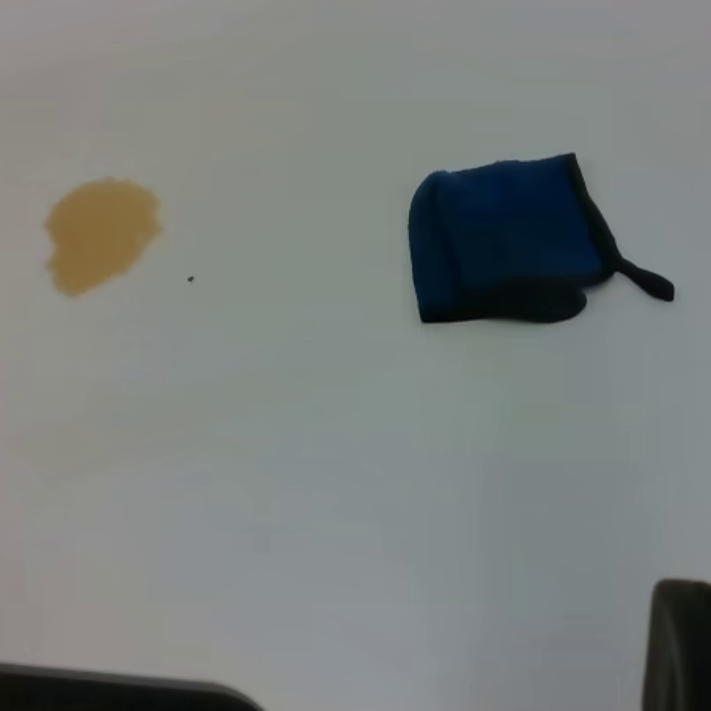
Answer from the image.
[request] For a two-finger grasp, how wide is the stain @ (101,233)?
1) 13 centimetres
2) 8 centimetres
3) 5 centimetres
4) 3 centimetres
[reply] 2)
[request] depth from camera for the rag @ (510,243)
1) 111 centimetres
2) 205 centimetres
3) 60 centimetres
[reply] 3)
